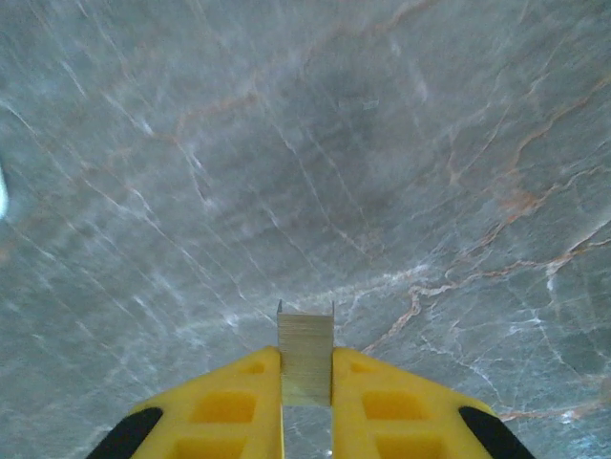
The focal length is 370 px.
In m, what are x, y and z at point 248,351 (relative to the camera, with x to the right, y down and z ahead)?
(-0.024, 0.049, 0.145)

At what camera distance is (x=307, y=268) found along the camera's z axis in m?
0.13

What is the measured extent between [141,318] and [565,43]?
0.17 metres

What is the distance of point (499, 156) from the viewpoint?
0.12 meters

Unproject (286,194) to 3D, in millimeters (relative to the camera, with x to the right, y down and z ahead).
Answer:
(-8, -11, 127)

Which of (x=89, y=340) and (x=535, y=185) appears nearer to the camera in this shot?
(x=535, y=185)

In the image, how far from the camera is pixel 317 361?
8.9 centimetres

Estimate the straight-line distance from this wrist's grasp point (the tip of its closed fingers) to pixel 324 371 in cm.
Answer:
0.5

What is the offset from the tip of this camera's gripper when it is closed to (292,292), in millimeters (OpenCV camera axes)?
(-7, -11, 43)

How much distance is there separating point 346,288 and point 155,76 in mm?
95

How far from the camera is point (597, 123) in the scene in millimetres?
116

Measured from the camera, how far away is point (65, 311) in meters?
0.14

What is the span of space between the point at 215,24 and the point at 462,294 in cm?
12.2

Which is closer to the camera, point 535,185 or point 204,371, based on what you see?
point 535,185

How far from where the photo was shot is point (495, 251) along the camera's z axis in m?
0.13

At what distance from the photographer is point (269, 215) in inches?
5.08

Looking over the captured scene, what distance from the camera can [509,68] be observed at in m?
0.11

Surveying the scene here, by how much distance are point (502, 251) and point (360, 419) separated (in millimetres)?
93

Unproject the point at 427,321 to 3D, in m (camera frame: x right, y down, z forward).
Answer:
(0.044, 0.035, 0.138)

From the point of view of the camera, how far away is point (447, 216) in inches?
4.98

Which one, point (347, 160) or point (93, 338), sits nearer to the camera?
point (347, 160)

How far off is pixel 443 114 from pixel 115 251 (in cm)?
12.3

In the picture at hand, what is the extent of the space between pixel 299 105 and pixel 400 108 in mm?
32

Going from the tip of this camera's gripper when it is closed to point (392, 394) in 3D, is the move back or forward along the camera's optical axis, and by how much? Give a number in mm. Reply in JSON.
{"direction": "back", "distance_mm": 23}

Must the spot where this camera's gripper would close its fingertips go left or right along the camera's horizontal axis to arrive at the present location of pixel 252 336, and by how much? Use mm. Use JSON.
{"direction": "left", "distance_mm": 22}
